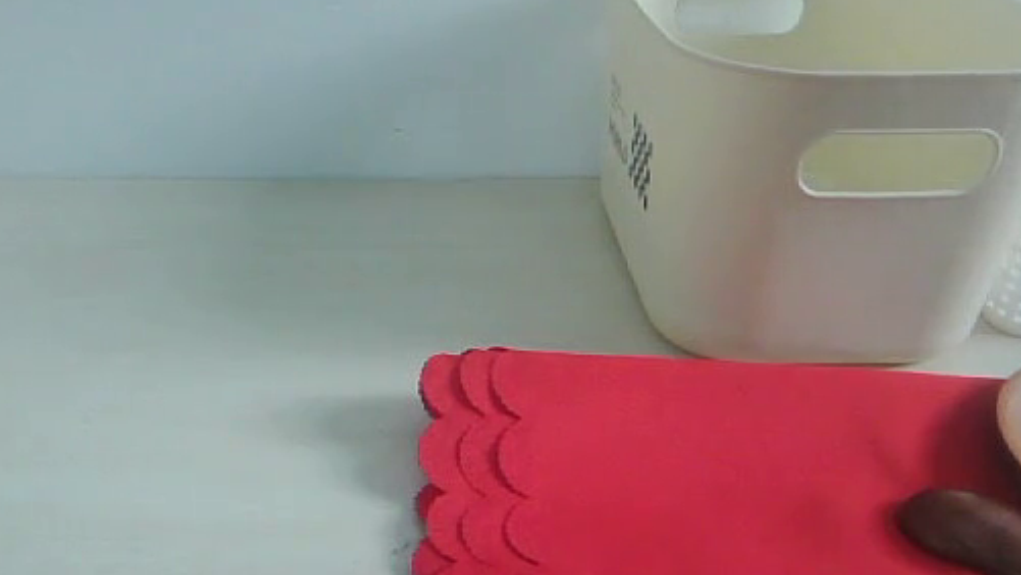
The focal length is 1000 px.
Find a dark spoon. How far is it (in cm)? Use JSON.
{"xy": [964, 529], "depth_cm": 36.1}
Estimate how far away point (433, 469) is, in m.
0.40
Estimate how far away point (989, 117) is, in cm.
39.7
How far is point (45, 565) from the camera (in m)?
0.37
